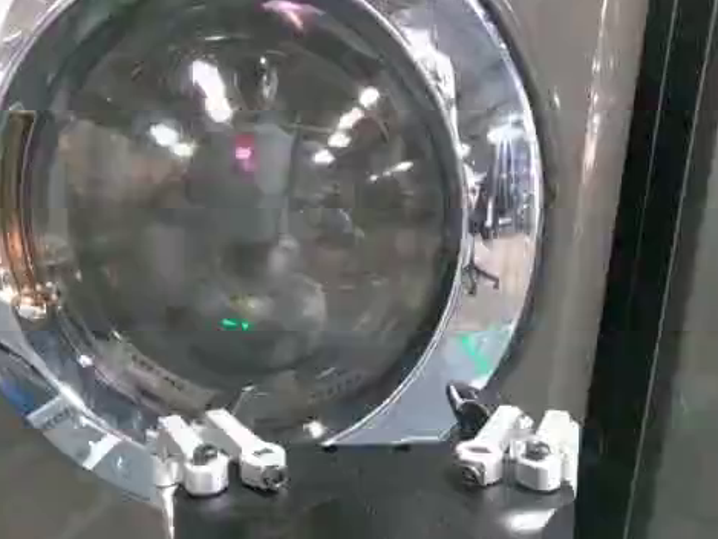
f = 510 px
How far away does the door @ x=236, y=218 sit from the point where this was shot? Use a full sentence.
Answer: From the viewpoint of this photo, the door @ x=236, y=218 is 52.2 cm away.
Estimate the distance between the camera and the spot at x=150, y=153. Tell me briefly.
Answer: The spot at x=150, y=153 is at a depth of 50.9 cm.
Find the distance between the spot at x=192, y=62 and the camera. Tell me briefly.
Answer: The camera depth at the spot at x=192, y=62 is 48.2 cm.
